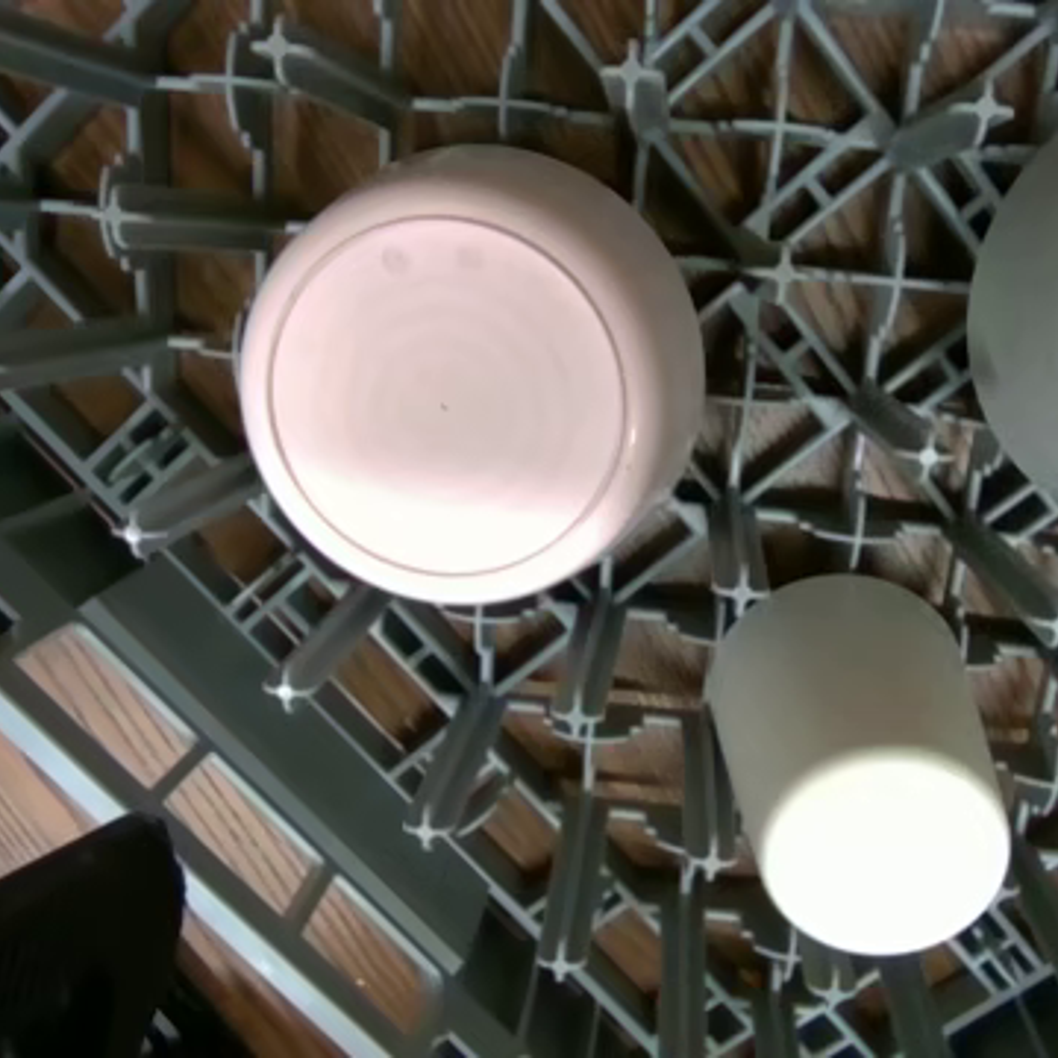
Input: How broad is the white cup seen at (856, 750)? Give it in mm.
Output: About 60 mm across.
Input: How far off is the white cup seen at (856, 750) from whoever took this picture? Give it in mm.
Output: The depth is 211 mm.
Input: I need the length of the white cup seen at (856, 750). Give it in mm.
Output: I make the white cup seen at (856, 750) about 100 mm.
